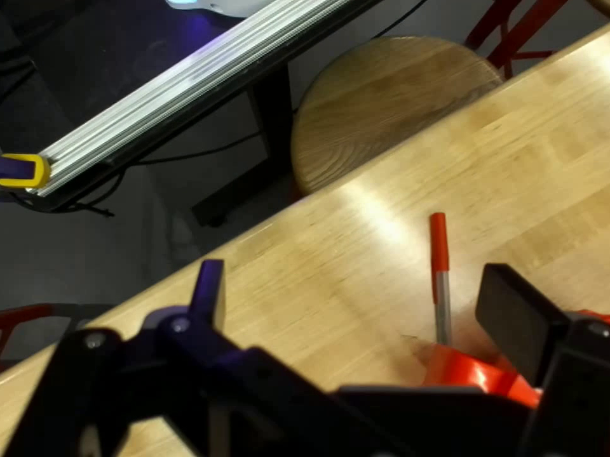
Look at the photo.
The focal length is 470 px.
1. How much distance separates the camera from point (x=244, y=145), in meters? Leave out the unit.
1.36
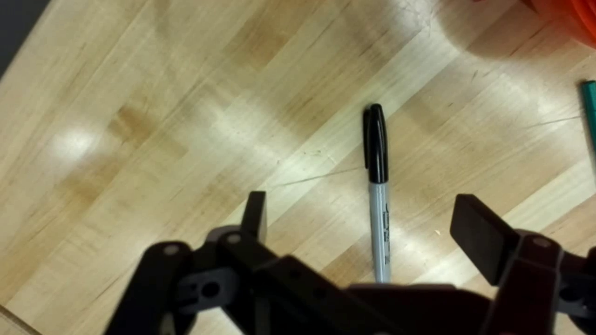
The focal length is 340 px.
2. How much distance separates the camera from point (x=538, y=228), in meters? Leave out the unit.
0.23
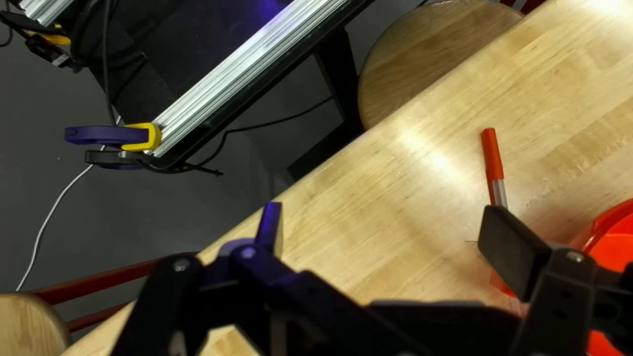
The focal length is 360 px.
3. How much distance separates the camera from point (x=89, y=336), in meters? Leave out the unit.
0.36
